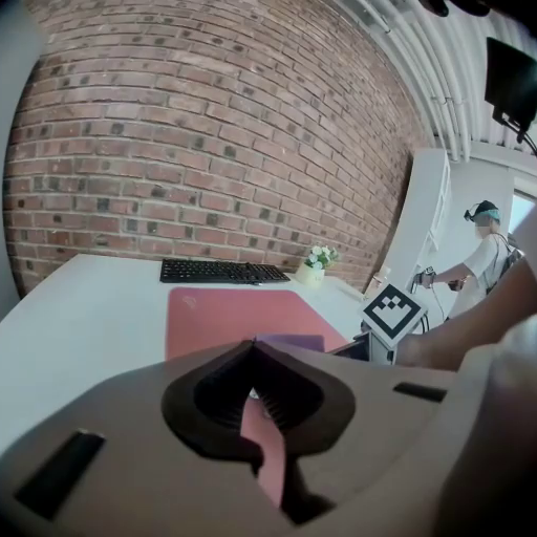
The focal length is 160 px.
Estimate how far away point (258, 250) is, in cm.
65.5
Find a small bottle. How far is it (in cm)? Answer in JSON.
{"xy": [378, 280], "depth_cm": 55.3}
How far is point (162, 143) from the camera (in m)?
0.363
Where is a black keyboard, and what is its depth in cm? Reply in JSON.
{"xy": [175, 271], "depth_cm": 43.2}
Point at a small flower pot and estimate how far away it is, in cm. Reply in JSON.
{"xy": [310, 277], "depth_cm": 63.6}
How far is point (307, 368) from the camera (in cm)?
6.7
